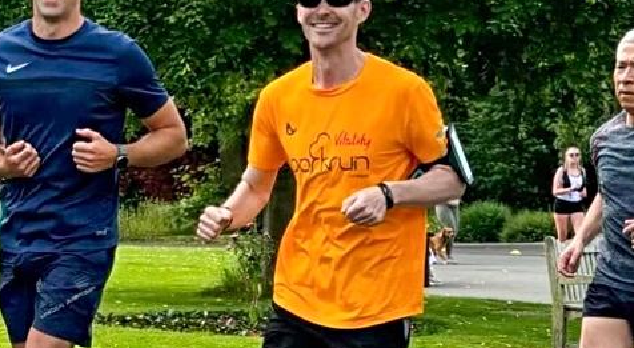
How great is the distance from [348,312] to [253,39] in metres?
9.95

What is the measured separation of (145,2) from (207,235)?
988cm

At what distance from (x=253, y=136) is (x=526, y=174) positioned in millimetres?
44253

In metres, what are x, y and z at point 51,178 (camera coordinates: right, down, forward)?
(-0.98, 0.01, 6.97)

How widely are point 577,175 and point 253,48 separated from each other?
1112 centimetres

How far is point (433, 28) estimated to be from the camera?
16.1 metres

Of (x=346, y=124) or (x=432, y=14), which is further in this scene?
(x=432, y=14)

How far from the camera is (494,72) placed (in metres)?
18.2

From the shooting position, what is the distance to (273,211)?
19127 millimetres

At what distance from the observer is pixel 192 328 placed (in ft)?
55.6

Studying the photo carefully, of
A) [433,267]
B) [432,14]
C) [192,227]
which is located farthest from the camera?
[192,227]

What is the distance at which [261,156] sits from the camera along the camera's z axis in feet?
22.0

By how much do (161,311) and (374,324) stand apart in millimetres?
12636

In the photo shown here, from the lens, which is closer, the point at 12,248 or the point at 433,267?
the point at 12,248

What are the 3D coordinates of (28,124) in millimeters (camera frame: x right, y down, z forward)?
(-1069, -183, 7034)

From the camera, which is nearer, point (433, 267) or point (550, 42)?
point (550, 42)

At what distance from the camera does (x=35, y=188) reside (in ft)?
23.0

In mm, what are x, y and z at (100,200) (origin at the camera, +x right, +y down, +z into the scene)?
(-807, 99, 7087)

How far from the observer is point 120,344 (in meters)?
15.0

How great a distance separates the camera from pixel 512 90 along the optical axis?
18.4m

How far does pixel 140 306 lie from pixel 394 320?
1360cm

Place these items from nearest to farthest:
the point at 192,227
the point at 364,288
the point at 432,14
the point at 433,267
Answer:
the point at 364,288
the point at 432,14
the point at 433,267
the point at 192,227

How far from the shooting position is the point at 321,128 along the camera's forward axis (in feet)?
20.7
